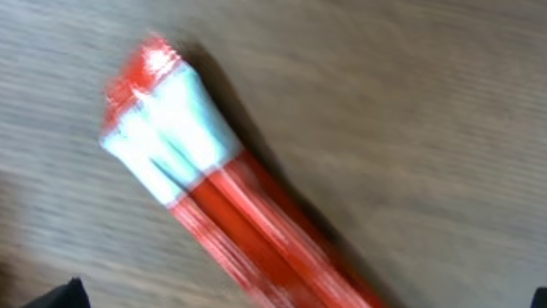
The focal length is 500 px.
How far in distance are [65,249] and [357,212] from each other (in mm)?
89

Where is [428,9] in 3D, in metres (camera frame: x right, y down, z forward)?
(0.040, -0.037, 0.123)

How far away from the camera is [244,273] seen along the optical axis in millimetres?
138

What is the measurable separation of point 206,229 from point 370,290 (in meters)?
0.049

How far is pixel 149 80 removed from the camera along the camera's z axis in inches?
5.05

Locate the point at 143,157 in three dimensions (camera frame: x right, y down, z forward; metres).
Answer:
(-0.034, 0.001, 0.134)

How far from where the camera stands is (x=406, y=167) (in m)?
0.134

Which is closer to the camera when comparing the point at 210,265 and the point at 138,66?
the point at 138,66

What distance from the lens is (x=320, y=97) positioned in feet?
0.436

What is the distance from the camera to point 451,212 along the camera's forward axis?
136 millimetres

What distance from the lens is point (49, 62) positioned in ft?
0.466

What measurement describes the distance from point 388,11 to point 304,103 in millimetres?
33

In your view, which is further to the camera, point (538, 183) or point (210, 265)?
point (210, 265)

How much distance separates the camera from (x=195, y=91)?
12.7cm

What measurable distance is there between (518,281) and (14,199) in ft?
0.491

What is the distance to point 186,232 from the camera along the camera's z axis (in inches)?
5.88

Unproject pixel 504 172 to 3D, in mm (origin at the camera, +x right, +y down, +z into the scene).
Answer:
(63, 5, 130)

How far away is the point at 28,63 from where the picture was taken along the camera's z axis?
143 mm

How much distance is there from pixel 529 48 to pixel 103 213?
12.7 centimetres

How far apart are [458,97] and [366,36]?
0.096 feet

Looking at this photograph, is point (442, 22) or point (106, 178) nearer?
point (442, 22)
